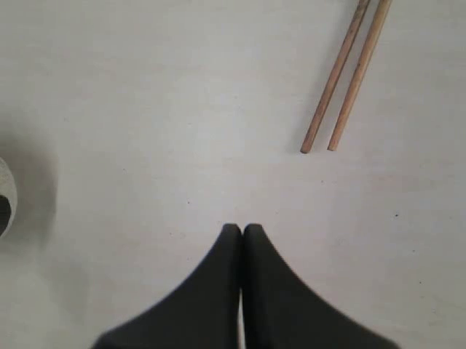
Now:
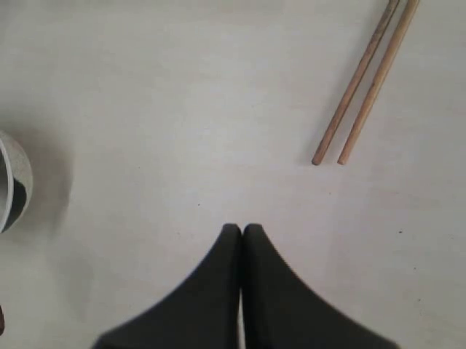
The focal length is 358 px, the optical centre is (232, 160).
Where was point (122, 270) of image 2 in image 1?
[117, 274]
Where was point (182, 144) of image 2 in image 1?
[166, 142]
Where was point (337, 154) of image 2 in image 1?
[326, 141]
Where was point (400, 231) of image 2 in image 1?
[396, 214]
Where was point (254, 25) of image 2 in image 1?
[230, 12]
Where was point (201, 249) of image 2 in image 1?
[195, 247]
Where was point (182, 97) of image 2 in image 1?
[162, 93]
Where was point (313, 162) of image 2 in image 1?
[302, 151]
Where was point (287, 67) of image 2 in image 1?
[268, 53]
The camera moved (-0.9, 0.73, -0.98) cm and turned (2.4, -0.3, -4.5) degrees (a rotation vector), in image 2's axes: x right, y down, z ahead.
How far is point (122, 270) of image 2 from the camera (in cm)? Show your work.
In image 1: (117, 274)
Lens distortion: small
With the camera's turn undone = (117, 274) rotated by (-2.4, 0.3, 4.5) degrees = (108, 281)
Shift in x = 108 - 122 = -14 px
Pixels from centre = 108 - 232 = -124 px
Depth = (focal length · move right - pixels from centre · move ahead) / shift = (358 · (-0.9) - (-124) · (-0.98)) / (-14) = (-322.2 - 121.52) / (-14) = -443.72 / (-14) = 31.7 cm
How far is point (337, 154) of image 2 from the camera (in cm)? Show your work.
In image 1: (326, 141)
Lens distortion: small
With the camera's turn undone = (326, 141) rotated by (-2.4, 0.3, 4.5) degrees = (329, 163)
Shift in y = 163 - 154 = 9 px, too small to triangulate
Estimated depth ≈ 28.0 cm
